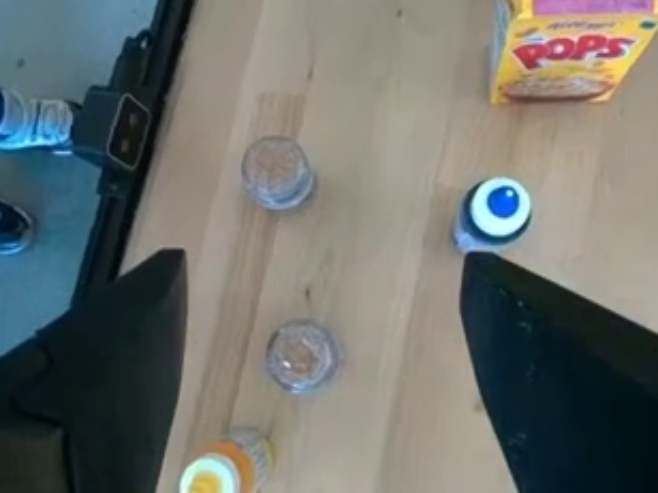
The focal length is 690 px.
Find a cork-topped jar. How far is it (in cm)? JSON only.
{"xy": [302, 355], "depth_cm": 37.6}
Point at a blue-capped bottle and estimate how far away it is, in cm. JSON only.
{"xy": [496, 212], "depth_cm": 33.6}
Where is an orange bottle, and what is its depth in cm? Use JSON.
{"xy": [212, 485], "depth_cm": 32.9}
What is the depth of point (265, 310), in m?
0.44
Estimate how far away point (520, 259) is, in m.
0.42
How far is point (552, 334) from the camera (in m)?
0.08
